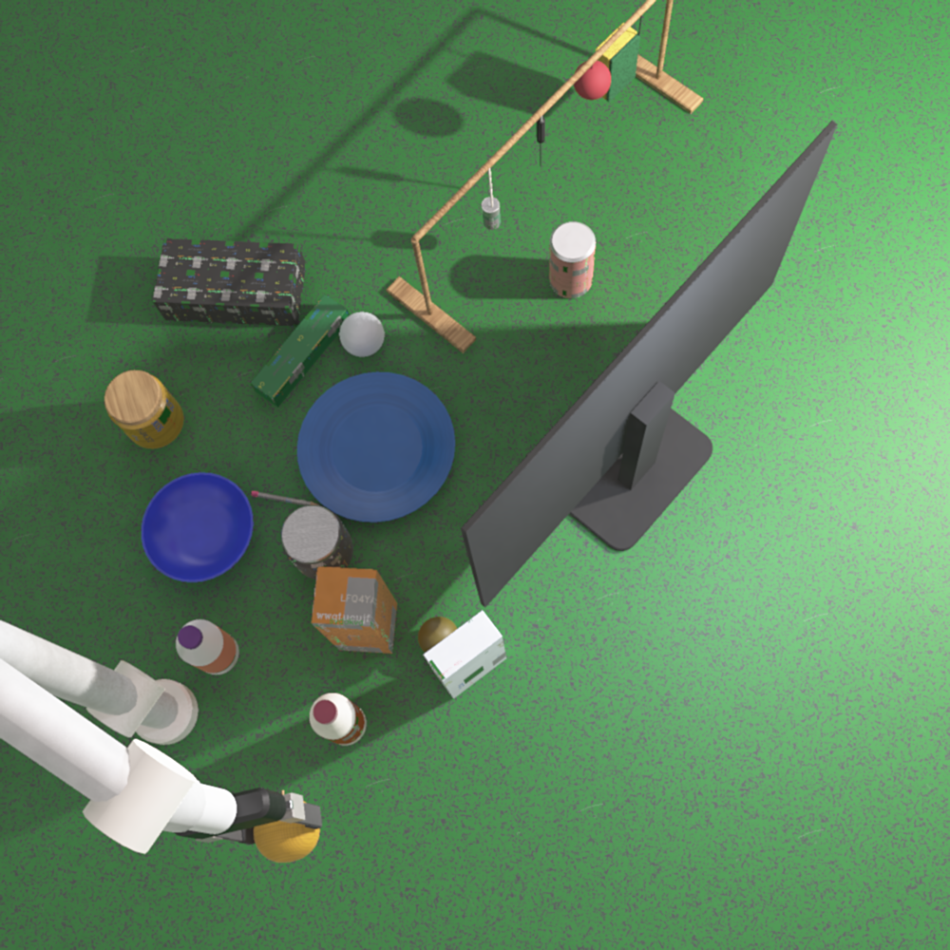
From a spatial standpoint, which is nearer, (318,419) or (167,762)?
(167,762)

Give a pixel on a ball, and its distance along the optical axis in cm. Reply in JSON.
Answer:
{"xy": [362, 334], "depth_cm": 168.2}

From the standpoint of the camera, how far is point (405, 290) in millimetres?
1757

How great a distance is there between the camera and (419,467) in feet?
5.490

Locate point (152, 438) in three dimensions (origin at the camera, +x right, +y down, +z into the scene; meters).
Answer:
(-0.473, -0.054, 1.669)

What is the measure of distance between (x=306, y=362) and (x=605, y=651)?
61.5 centimetres

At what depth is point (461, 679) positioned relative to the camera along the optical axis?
4.868ft

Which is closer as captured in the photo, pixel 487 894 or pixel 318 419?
pixel 487 894

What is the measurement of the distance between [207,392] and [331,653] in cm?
44.9

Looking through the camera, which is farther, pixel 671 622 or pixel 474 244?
pixel 474 244

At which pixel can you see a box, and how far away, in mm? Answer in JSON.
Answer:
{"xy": [466, 654], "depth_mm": 1411}

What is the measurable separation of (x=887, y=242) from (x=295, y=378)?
3.046 ft

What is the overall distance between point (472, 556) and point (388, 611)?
1.141 ft

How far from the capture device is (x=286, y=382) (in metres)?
1.696

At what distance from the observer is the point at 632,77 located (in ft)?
5.771

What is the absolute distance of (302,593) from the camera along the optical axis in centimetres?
163.1

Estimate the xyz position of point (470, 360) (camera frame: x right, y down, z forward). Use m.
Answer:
(-0.006, -0.174, 1.727)

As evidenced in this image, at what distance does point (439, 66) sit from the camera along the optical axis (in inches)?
74.57

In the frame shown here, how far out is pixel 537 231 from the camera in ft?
5.868
